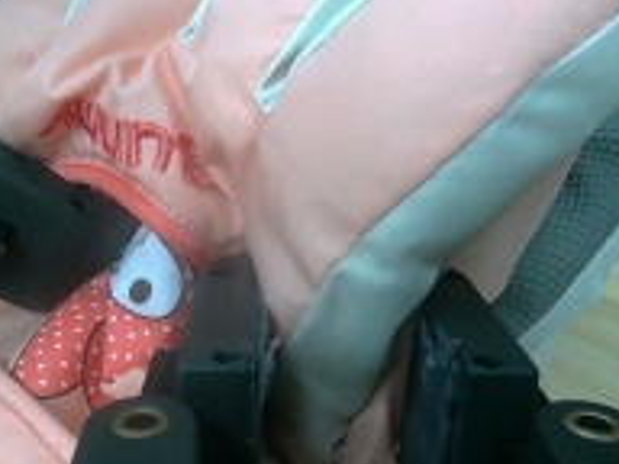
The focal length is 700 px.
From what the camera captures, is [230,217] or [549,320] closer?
[230,217]

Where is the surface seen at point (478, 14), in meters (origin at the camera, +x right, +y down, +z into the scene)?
(0.018, -0.023, 0.077)

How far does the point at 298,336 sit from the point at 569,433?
3.3cm

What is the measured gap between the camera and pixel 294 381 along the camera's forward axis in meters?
0.089

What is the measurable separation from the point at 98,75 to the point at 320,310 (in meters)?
0.046

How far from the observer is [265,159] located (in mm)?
86

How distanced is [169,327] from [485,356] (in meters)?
0.040

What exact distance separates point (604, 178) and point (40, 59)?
98 millimetres

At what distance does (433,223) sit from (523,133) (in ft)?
0.044

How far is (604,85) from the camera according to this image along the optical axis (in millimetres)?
78

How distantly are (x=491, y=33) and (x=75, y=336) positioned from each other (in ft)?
0.203

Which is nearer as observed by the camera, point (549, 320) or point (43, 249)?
point (43, 249)

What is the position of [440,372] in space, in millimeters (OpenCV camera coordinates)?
(15, 16, 80)

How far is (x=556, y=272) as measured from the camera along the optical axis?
0.419 ft

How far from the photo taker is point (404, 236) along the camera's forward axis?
3.14 inches

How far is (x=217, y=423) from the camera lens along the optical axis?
7.0 centimetres

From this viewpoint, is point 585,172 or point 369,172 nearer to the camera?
point 369,172

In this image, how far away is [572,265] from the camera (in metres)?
0.127

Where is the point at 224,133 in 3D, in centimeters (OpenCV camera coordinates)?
(-1.1, -1.2, 8.8)

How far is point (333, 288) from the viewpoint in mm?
82

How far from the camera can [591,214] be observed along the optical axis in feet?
0.426
